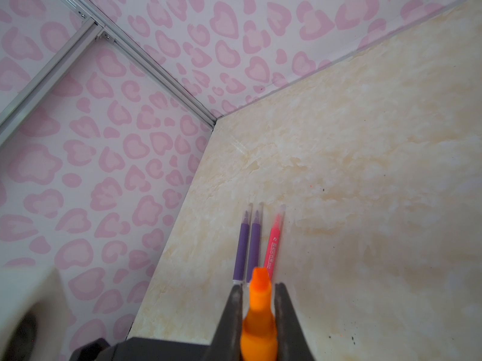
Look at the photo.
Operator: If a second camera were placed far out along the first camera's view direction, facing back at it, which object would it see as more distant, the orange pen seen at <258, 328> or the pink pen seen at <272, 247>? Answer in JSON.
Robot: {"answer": "the orange pen"}
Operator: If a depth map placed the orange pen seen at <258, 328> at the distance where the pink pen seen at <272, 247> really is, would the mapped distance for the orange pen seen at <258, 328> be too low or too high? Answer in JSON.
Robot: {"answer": "too high"}
